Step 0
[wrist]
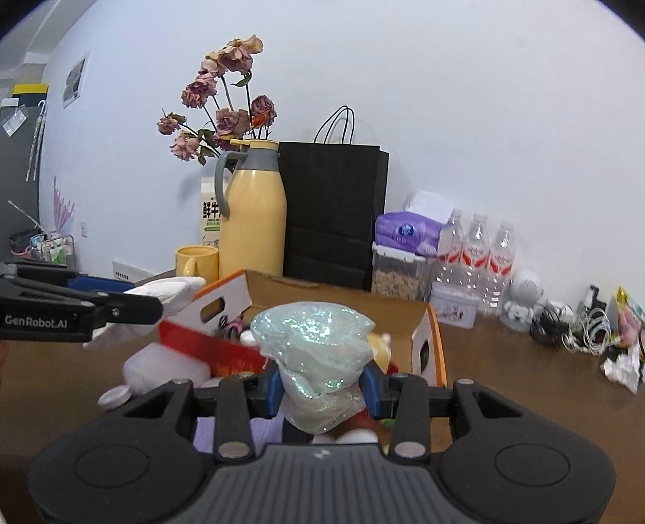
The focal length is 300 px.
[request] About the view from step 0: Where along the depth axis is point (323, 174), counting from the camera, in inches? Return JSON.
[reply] {"result_in": 24.2}
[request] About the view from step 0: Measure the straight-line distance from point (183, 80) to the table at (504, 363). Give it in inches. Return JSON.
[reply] {"result_in": 49.7}
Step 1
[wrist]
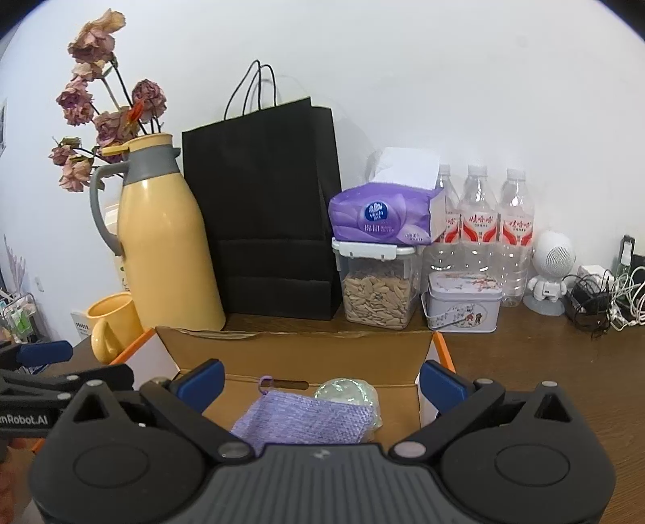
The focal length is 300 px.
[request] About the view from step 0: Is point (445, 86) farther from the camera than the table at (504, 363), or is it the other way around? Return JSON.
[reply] {"result": "point (445, 86)"}
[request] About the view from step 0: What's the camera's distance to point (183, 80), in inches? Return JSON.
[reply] {"result_in": 31.6}
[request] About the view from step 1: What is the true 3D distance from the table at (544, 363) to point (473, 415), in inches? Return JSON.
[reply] {"result_in": 13.3}
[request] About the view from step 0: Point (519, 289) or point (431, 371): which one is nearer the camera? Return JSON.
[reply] {"result": "point (431, 371)"}
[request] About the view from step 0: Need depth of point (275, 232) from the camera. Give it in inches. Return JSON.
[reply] {"result_in": 22.9}
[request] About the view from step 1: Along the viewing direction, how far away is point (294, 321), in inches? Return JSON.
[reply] {"result_in": 18.5}
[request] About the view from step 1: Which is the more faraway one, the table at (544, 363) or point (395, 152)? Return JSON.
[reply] {"result": "point (395, 152)"}
